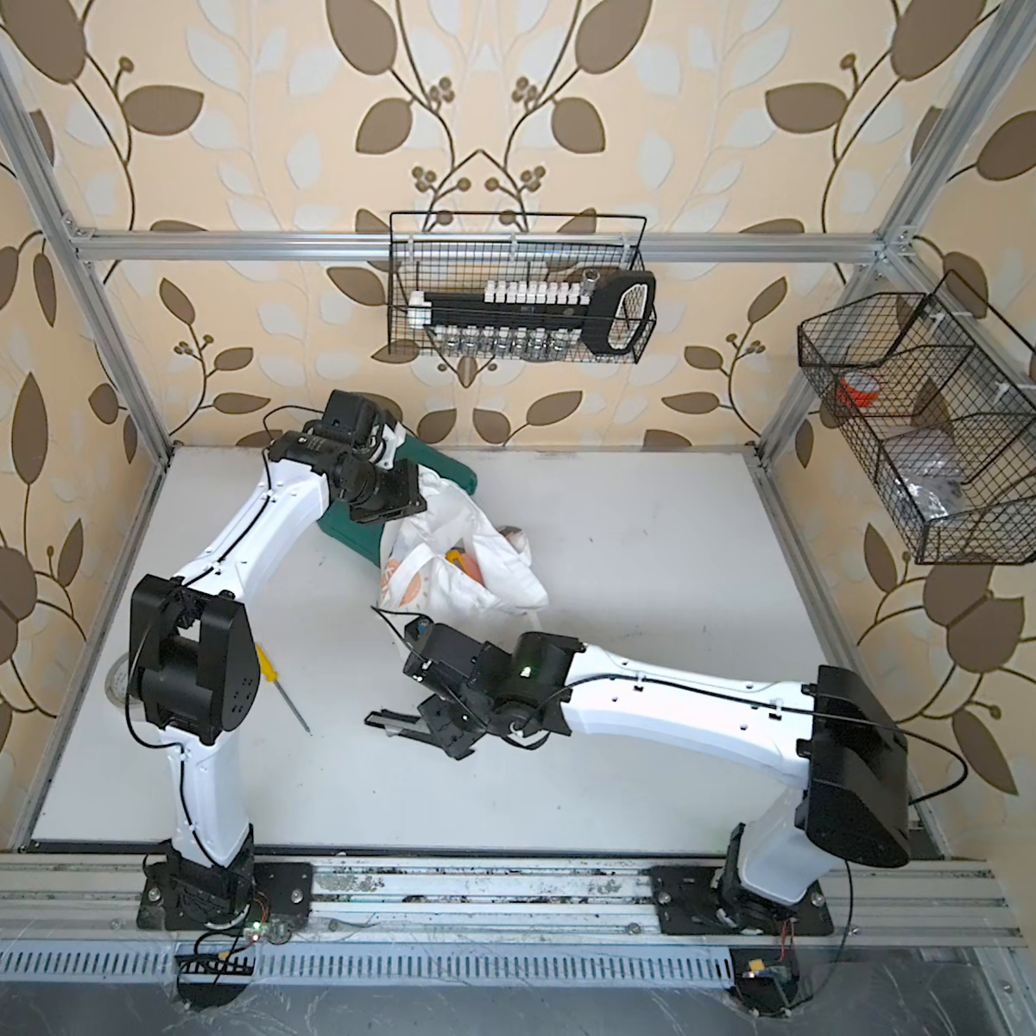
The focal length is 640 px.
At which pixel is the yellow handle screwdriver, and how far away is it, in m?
(264, 660), 0.940 m
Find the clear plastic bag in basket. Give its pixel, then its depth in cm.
(929, 464), 73.9 cm
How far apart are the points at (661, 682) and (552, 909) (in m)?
0.42
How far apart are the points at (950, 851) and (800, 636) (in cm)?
31.4
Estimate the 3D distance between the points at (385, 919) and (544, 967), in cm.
18.6
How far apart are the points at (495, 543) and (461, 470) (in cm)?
27.1
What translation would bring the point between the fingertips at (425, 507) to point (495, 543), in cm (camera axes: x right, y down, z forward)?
10.0, 5.1, 0.5
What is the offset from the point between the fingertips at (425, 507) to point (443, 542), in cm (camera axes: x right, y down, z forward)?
2.9, 5.5, 12.0
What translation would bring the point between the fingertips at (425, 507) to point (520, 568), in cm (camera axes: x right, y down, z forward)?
13.8, 8.9, 2.4
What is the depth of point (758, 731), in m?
0.46
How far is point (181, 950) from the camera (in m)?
0.73
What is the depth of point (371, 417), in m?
0.75
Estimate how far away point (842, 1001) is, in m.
0.69
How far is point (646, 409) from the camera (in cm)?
119.0
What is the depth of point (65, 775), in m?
0.86
